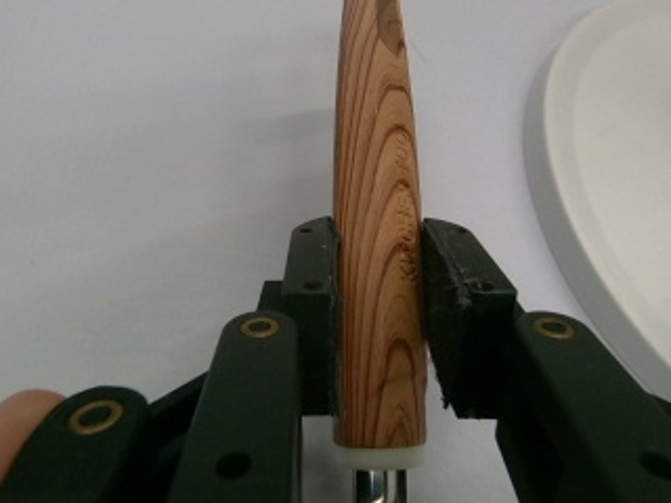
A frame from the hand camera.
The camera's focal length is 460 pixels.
**Of the two, the surface at (84,177) and the surface at (405,225), which is closest to the camera?**
The surface at (405,225), it seems.

**Distance from camera: which is greater, the surface at (246,338) or the tapered wooden utensil handle at (382,260)?**
The farther one is the tapered wooden utensil handle at (382,260).

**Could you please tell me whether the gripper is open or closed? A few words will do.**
Closed on a wooden handle

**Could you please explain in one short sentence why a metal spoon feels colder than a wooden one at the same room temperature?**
Metal conducts heat away from your hand faster than wood does.

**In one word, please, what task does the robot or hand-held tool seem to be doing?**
Grasping

**Please determine how far apart the surface at (399,451) and the tapered wooden utensil handle at (382,260) are.**
They're about 3.8 cm apart.

**Measured from the camera, is the surface at (638,273) farther than the surface at (399,451)?**
yes

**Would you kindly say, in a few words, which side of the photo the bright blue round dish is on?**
The right, but it's white, not blue

